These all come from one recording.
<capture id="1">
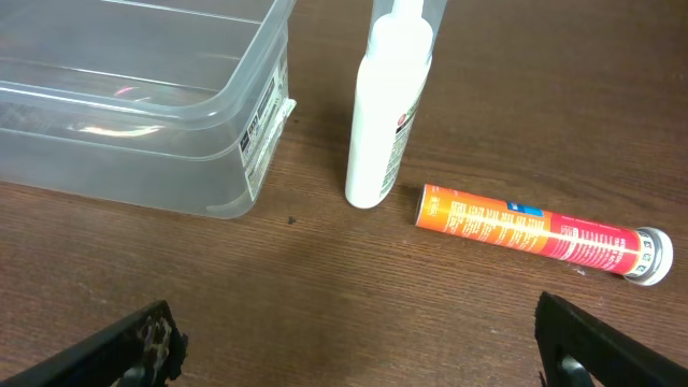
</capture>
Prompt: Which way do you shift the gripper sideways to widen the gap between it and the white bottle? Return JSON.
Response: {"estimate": "left"}

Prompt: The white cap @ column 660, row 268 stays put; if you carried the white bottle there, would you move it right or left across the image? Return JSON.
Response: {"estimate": "right"}

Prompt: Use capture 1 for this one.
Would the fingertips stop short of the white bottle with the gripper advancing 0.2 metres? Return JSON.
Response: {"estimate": false}

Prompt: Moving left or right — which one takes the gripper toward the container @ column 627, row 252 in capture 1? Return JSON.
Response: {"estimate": "right"}

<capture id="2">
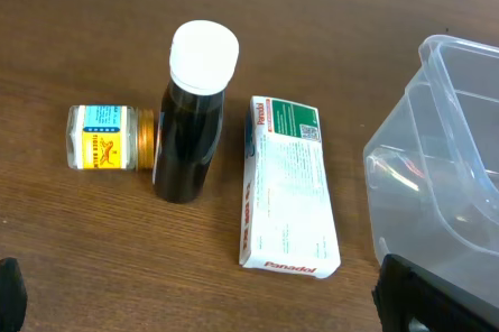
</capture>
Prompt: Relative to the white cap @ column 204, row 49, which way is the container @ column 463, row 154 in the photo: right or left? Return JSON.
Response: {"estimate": "right"}

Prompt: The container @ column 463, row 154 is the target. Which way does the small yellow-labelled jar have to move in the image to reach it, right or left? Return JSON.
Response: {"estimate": "right"}

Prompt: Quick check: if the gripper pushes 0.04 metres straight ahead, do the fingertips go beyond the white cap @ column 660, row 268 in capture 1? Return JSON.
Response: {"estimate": false}

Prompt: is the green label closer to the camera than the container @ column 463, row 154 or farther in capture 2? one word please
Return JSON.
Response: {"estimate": "farther"}

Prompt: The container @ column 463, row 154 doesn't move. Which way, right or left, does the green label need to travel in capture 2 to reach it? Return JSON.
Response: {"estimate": "right"}

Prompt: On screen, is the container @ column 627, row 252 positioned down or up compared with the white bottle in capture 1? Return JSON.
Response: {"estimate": "down"}

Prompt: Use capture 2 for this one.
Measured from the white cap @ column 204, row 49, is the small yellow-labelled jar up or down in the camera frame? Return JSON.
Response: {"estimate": "down"}

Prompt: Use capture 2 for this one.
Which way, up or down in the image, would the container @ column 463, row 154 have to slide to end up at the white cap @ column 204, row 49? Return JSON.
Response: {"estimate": "up"}

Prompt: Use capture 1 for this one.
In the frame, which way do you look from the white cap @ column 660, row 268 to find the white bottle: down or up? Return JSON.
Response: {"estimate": "up"}

